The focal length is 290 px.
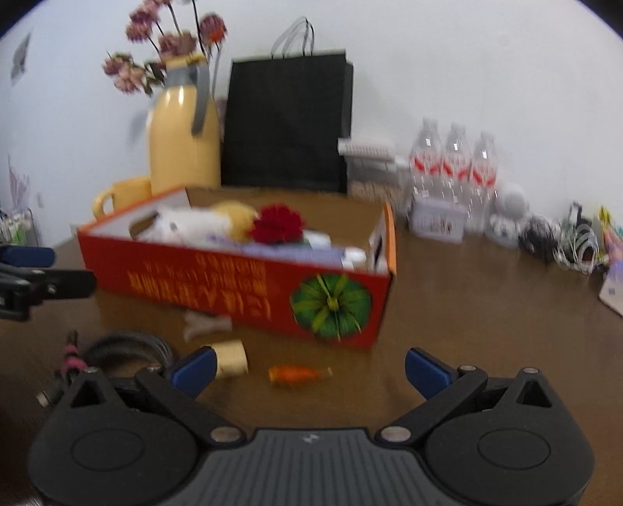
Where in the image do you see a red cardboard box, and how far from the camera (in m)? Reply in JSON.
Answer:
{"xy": [240, 288], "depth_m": 0.218}

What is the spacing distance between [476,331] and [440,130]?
0.468m

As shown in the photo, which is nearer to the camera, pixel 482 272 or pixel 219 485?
pixel 219 485

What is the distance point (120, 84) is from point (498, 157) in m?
0.803

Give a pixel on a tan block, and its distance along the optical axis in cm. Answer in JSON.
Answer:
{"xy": [231, 357], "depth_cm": 19.2}

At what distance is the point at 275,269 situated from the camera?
0.202 m

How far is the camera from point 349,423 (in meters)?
0.165

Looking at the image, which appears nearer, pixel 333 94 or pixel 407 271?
pixel 407 271

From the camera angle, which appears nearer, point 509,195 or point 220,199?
point 220,199

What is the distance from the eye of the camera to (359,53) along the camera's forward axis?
48.0 cm

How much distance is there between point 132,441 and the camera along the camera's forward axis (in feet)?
0.151

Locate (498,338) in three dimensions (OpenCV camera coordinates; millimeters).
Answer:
(186, 57, 242)

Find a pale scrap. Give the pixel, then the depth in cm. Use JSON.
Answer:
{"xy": [206, 324], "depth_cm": 23.2}

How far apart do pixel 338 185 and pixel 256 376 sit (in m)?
0.418

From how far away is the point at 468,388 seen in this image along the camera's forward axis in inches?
2.88

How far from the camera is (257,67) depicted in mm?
462

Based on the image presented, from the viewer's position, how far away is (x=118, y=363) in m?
0.183

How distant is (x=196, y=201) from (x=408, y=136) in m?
0.451

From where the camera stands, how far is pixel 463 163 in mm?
490

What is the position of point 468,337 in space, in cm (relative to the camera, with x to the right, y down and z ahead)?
(14.9, 5.4, 24.4)

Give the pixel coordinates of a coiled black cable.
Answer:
[125, 350]
